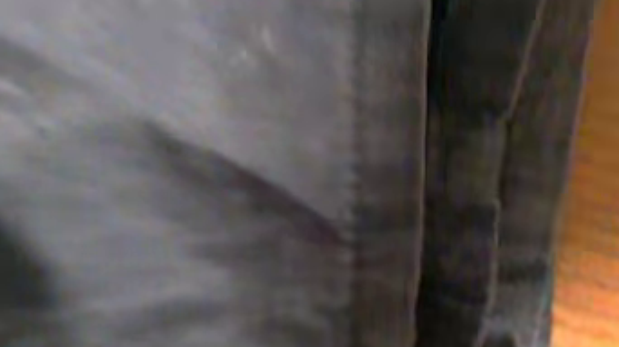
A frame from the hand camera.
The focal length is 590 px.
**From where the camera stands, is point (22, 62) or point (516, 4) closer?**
point (516, 4)

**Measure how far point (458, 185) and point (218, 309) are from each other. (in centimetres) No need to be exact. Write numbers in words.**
five centimetres

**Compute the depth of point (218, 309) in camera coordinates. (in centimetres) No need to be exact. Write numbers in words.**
eleven centimetres

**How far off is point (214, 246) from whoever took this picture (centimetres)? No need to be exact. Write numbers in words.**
eleven centimetres

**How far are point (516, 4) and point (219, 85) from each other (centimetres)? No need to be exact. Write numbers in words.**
five centimetres

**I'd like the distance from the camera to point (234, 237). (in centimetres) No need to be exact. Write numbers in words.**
eleven centimetres

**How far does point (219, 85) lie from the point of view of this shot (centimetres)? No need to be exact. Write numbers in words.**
ten centimetres

